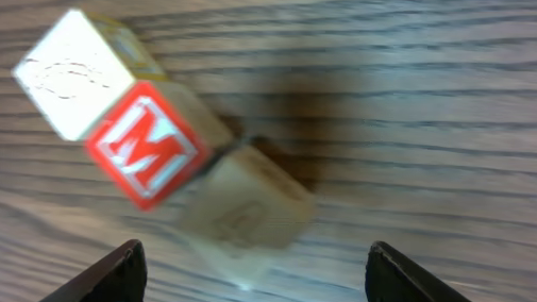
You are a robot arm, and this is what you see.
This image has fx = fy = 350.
After a 0.7 inches push forward along its pointing axis, is the end effector still shy of the block located at (88, 60)?
yes
Measure the sideways offset of the block located at (88, 60) from the jaws.
left by 2.0 inches
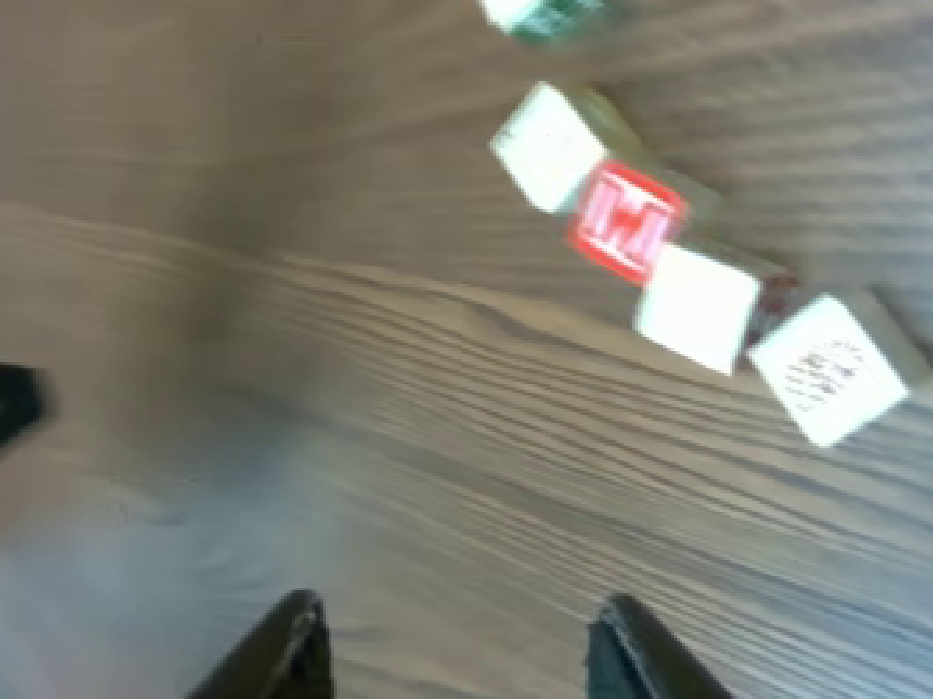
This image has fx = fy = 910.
After a 12 inches push forward along its pointing axis, is the end effector still shy of the block located at (842, 368)?
no
Measure the sideways offset of the block located at (842, 368) from the jaws.
right by 3.9 inches
